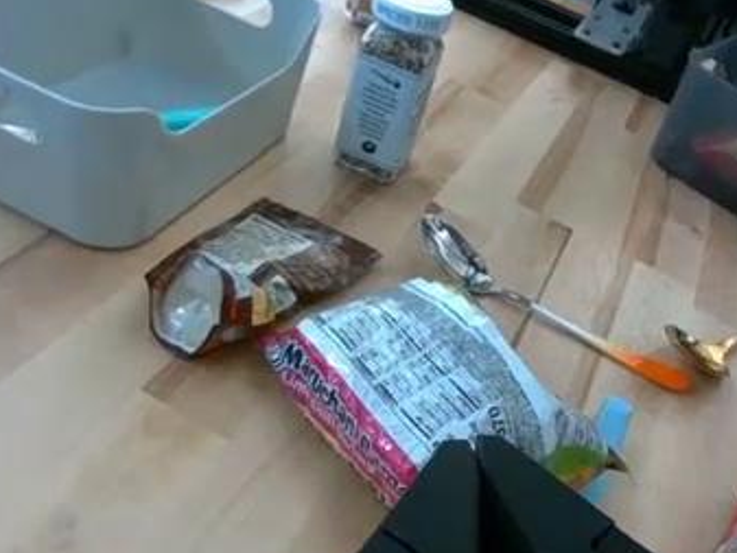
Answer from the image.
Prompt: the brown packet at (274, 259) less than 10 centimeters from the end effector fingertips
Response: No

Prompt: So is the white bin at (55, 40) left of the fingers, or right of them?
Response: Left

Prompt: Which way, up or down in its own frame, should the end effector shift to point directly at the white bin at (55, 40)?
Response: Up

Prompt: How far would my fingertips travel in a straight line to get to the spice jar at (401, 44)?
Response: ~33.2 centimeters

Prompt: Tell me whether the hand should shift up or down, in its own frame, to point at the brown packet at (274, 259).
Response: Down

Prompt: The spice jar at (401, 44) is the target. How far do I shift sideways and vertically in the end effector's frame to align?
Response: Left 1.3 centimeters, up 7.7 centimeters

